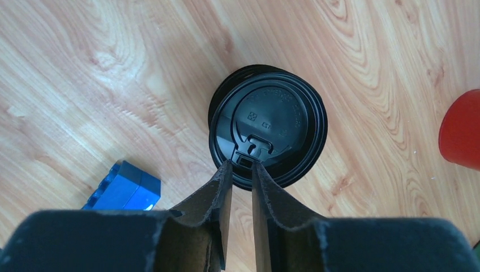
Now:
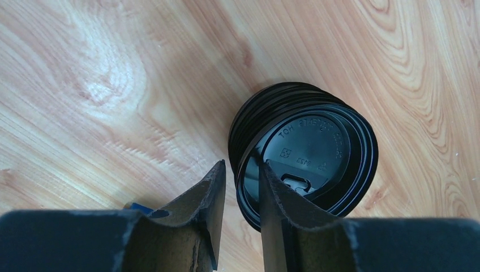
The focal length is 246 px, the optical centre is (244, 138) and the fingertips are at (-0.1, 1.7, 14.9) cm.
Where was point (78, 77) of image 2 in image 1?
[91, 46]
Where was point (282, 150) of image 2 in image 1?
[249, 113]
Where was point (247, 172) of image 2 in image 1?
[220, 129]
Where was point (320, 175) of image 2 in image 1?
[282, 141]
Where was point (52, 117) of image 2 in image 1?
[65, 76]
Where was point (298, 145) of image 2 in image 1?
[263, 110]
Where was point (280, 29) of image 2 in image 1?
[256, 24]
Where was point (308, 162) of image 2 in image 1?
[271, 127]
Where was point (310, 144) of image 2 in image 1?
[273, 111]
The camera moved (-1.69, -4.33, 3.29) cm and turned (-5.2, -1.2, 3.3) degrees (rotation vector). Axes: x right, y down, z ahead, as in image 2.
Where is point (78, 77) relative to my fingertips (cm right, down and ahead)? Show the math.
Match in image 1: (91, 46)
Lens distortion: small
With the camera's turn undone = (91, 46) rotated by (5.2, 1.2, -3.3) degrees = (87, 30)
Shift in y = 30 - 77 = -47 px
Pixels from centre = 30 - 138 = -108 px
Depth = (focal length · move down - pixels from centre · move ahead) / shift = (246 · (-4.33) - (-108) · 3.29) / (-47) = (-1065.18 - (-355.32)) / (-47) = -709.86 / (-47) = 15.1 cm
Right of the camera = (x - centre x) · depth / focal length = (78 - 244) · 15.1 / 246 = -10.2 cm
Down from the camera = (y - centre y) · depth / focal length = (77 - 138) · 15.1 / 246 = -3.7 cm
From the fingertips = (right, down, depth) - fingertips = (-10.2, -3.7, 15.1) - (-0.1, 1.7, 14.9) = (-10.1, -5.4, 0.2) cm
Is that point where the fingertips would close? no
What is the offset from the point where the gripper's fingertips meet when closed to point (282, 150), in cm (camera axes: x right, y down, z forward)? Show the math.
Match in image 1: (249, 113)
Lens distortion: small
With the camera's turn undone = (249, 113) rotated by (5.2, 1.2, -3.3) degrees = (252, 90)
Shift in y = 90 - 150 = -60 px
Pixels from centre = 90 - 138 = -48 px
Depth = (focal length · move down - pixels from centre · move ahead) / shift = (246 · (-4.33) - (-48) · 3.29) / (-60) = (-1065.18 - (-157.92)) / (-60) = -907.26 / (-60) = 15.1 cm
Right of the camera = (x - centre x) · depth / focal length = (282 - 244) · 15.1 / 246 = 2.3 cm
Down from the camera = (y - centre y) · depth / focal length = (150 - 138) · 15.1 / 246 = 0.7 cm
From the fingertips = (right, down, depth) - fingertips = (2.3, 0.7, 15.1) - (-0.1, 1.7, 14.9) = (2.4, -1.0, 0.2) cm
Is that point where the fingertips would close? maybe
